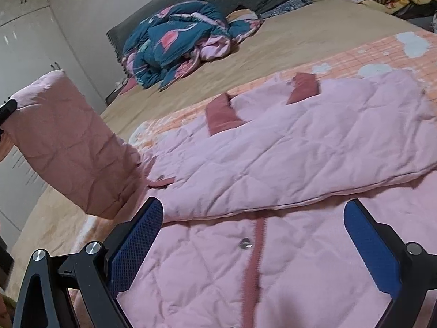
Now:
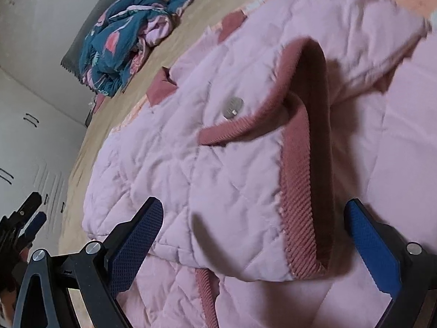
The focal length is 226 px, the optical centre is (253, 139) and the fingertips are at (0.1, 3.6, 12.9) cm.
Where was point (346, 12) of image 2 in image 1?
[408, 123]
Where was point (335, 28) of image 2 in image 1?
[397, 134]
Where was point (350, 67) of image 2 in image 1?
[400, 167]
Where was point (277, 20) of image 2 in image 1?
[355, 106]
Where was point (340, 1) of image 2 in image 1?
[405, 112]
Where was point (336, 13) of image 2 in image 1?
[401, 121]
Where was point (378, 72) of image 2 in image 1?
[416, 175]
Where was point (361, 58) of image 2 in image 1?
[408, 162]
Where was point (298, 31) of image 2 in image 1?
[371, 125]
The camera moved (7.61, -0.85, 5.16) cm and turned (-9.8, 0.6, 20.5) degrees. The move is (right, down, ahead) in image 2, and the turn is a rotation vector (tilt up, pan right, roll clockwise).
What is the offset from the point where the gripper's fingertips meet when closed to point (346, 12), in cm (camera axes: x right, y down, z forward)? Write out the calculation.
In image 1: (408, 123)
Lens distortion: too large to triangulate
Depth ≈ 15.9 cm
Right of the camera ≈ 8.0 cm
Down from the camera ≈ -10.8 cm
Offset = (right, down, depth) - fingertips = (8.0, -10.8, 15.9) - (0.1, 3.6, 12.9) = (7.9, -14.4, 3.0) cm
Is that point where the fingertips would close? no
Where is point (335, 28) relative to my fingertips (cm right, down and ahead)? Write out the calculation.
In image 1: (397, 134)
Lens distortion: too large to triangulate
Depth ≈ 16.0 cm
Right of the camera ≈ 6.7 cm
Down from the camera ≈ -9.0 cm
Offset = (right, down, depth) - fingertips = (6.7, -9.0, 16.0) - (0.1, 3.6, 12.9) = (6.6, -12.6, 3.1) cm
Is that point where the fingertips would close? no
